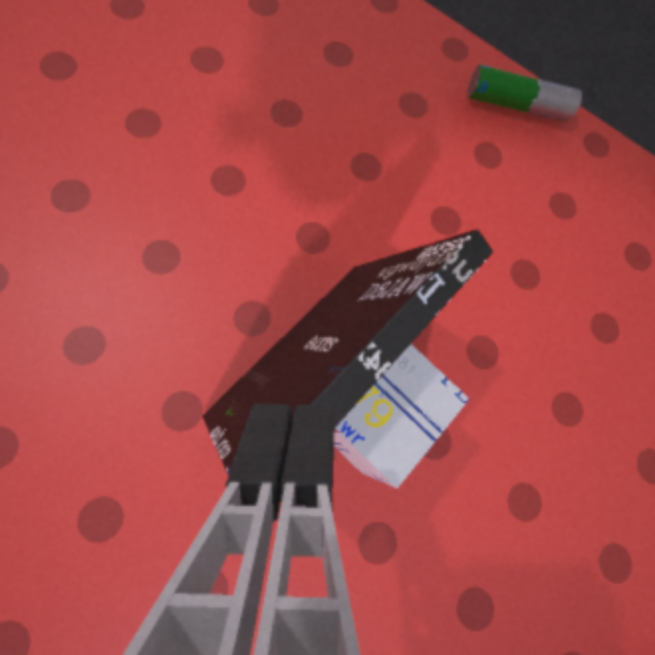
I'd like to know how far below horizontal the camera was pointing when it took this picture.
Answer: About 74°
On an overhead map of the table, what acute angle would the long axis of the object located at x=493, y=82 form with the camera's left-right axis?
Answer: About 8°
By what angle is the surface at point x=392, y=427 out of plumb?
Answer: About 90°
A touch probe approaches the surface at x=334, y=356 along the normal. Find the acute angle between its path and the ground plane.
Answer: About 20°
